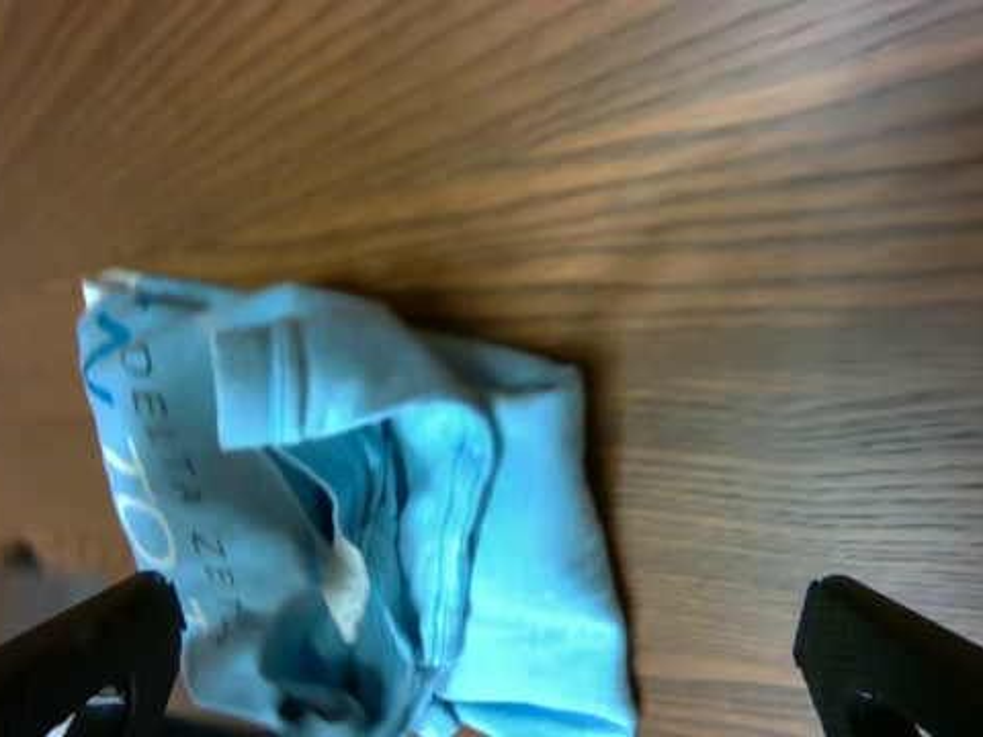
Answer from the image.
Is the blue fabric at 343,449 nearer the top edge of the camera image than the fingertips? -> Yes.
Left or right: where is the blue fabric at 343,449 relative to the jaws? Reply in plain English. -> Left, that's it.
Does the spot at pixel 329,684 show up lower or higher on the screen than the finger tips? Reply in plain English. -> The spot at pixel 329,684 is lower in the photo.
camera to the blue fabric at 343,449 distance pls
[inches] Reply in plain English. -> Approximately 8.1 in.
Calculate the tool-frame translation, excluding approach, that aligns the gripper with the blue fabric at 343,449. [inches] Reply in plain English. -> Go 1.8 in to the left and 1.5 in down.
